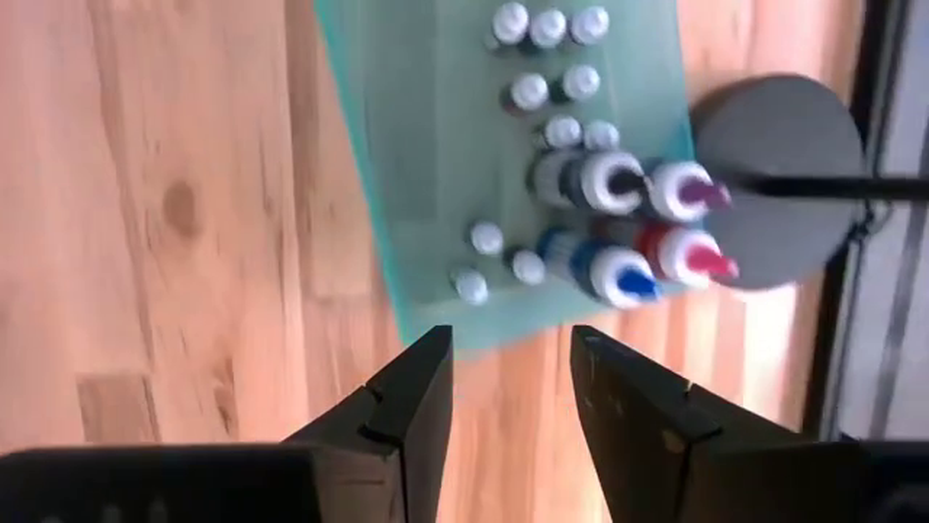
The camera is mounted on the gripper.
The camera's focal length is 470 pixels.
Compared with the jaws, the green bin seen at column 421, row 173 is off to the left.
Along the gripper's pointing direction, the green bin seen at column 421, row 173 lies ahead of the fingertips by 20 cm.
